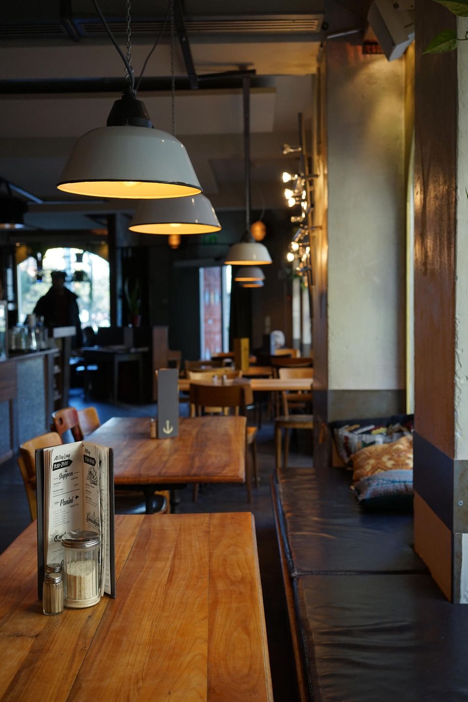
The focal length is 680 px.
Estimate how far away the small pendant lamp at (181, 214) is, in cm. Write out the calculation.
Edges: (129, 227), (217, 216)
True size ≈ 37.6 cm
Apparent size = √((217 − 129)² + (227 − 216)²) = 89 px
Distance from the camera = focal length × true size ÷ apparent size = 680 × 37.6 ÷ 89 = 287.3 cm
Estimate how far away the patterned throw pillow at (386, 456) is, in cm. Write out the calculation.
Edges: (352, 466), (412, 451)
True size ≈ 35.0 cm
Apparent size = √((412 − 352)² + (466 − 451)²) = 62 px
Distance from the camera = focal length × true size ÷ apparent size = 680 × 35.0 ÷ 62 = 383.9 cm
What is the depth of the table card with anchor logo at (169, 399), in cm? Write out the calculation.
Edges: (168, 368), (168, 438)
True size ≈ 36.9 cm
Apparent size = 438 − 368 = 70 px
Distance from the camera = focal length × true size ÷ apparent size = 680 × 36.9 ÷ 70 = 358.5 cm
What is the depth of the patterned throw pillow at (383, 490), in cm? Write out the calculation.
Edges: (353, 489), (413, 489)
True size ≈ 30.1 cm
Apparent size = 413 − 353 = 60 px
Distance from the camera = focal length × true size ÷ apparent size = 680 × 30.1 ÷ 60 = 341.1 cm
